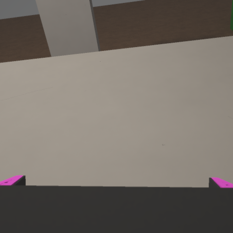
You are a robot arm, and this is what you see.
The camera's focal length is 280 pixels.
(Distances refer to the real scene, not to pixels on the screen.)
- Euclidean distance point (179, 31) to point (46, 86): 246.2 cm
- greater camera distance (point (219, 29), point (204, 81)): point (219, 29)
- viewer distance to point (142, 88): 36.1 cm
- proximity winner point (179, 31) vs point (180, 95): point (180, 95)
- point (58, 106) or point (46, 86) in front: point (58, 106)
